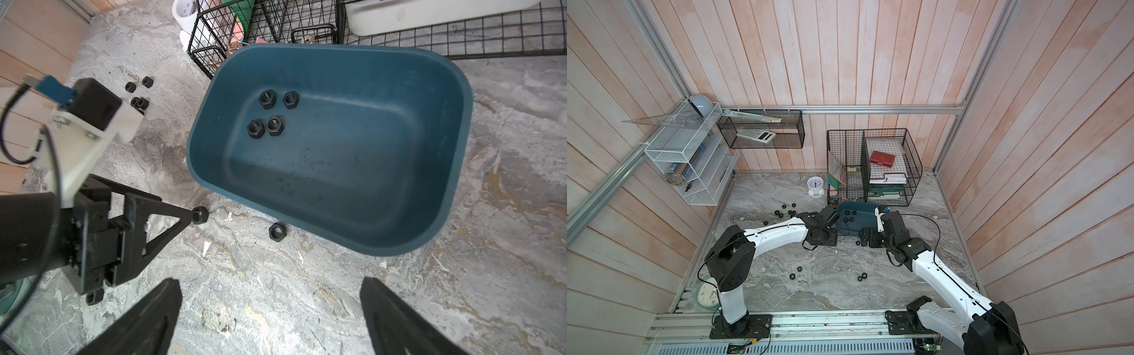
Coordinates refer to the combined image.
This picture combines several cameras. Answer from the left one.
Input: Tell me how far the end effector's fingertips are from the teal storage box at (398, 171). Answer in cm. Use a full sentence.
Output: Measured at the fingertips, my distance to the teal storage box at (398, 171) is 18.2 cm.
